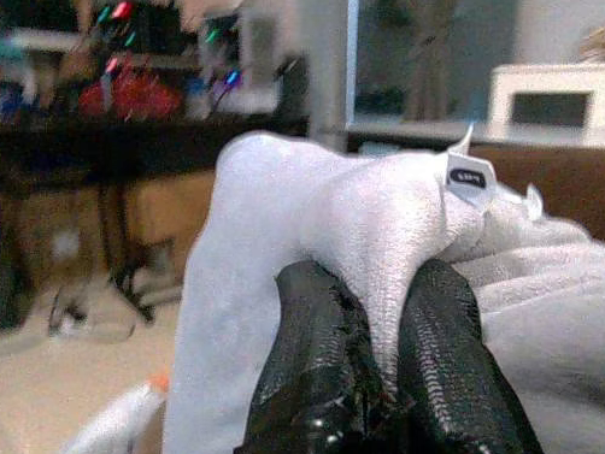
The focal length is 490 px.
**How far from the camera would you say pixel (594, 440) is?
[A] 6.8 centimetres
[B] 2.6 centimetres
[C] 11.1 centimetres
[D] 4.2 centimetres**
[A]

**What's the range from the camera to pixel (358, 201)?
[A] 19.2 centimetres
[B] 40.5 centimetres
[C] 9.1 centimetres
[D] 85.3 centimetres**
[C]

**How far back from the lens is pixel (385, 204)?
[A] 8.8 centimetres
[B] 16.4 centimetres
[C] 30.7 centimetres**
[A]

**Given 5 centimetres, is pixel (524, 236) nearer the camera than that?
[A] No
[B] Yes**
[A]

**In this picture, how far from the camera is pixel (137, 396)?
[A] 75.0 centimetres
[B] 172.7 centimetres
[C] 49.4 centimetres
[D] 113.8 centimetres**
[A]

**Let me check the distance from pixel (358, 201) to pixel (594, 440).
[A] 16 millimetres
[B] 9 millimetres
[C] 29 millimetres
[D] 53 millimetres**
[D]

